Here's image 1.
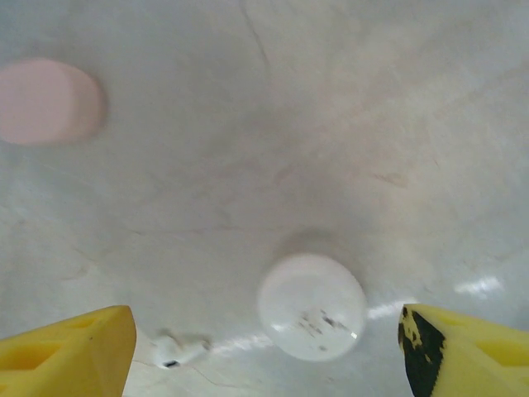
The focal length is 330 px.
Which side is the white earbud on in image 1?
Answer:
left
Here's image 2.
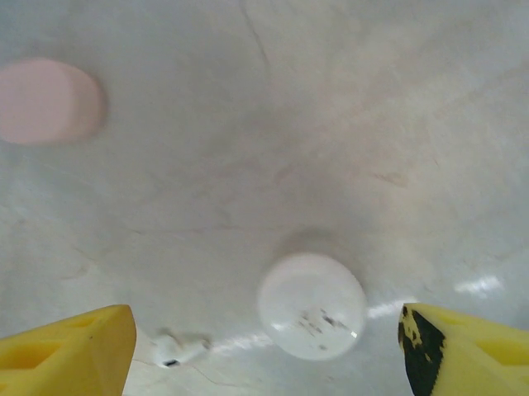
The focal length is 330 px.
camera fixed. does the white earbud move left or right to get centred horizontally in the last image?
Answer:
right
